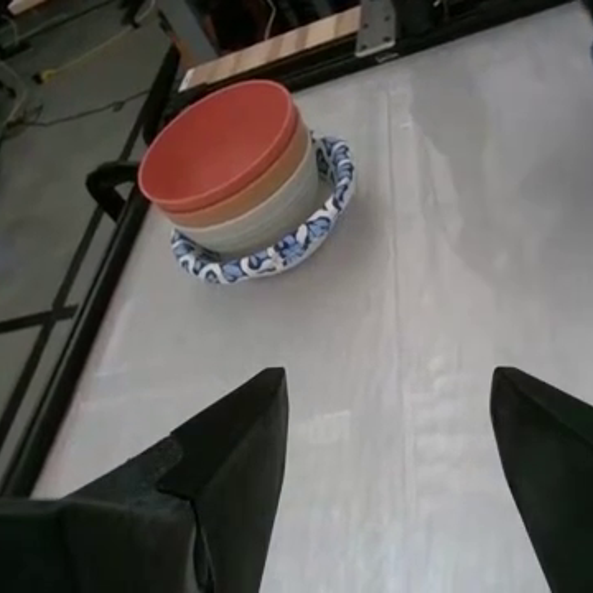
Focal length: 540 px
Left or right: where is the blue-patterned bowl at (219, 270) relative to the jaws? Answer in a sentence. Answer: Relative to my fingers, the blue-patterned bowl at (219, 270) is on my left.
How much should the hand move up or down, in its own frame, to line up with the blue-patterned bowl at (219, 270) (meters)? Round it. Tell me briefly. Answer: It's 0.09 metres down in the gripper's frame.
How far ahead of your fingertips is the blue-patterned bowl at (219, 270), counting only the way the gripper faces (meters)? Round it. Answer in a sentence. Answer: In the gripper's forward direction, the gap from the tips to the blue-patterned bowl at (219, 270) measures 0.38 metres.
